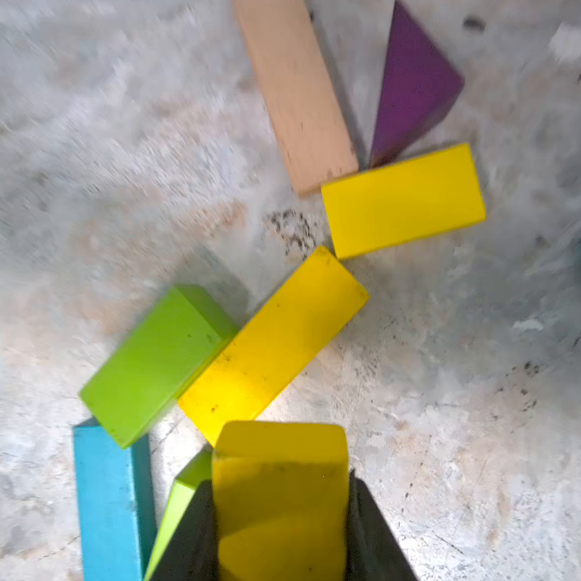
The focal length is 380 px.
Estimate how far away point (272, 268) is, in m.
0.177
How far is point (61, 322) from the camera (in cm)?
19.2
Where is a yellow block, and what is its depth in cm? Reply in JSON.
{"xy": [404, 201], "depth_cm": 15.5}
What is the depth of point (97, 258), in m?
0.190
